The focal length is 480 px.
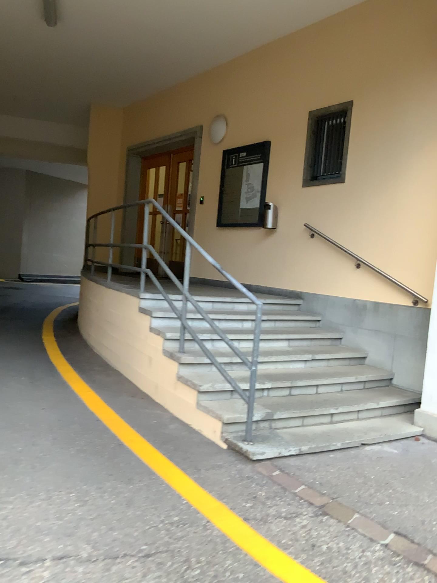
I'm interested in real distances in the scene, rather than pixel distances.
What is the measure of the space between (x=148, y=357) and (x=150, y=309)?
0.65 meters

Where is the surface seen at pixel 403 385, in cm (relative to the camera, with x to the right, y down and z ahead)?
(178, 96, 466)

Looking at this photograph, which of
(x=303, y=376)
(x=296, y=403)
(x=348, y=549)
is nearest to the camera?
(x=348, y=549)

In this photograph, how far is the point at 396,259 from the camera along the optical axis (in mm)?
4660

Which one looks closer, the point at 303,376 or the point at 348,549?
the point at 348,549

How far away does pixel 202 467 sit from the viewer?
3.10m

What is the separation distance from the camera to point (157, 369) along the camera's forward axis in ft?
13.8

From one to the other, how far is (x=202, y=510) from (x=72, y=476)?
79 cm

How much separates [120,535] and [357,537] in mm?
1195

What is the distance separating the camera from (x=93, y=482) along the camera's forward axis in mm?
2734

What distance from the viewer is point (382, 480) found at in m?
3.11

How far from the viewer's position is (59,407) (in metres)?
3.87

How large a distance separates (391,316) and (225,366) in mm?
1853

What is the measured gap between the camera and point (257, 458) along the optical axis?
10.6 ft

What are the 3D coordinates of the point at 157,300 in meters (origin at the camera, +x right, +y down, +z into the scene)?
(-0.61, 0.16, 4.87)

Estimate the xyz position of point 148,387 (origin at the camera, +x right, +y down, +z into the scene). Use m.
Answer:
(-0.62, 0.90, 4.30)

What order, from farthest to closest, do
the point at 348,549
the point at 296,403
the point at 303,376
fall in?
the point at 303,376
the point at 296,403
the point at 348,549

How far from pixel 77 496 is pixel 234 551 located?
89 cm

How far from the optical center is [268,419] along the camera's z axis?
370 centimetres

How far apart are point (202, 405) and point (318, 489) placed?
1.10 m

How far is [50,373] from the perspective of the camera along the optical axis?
4.70 metres
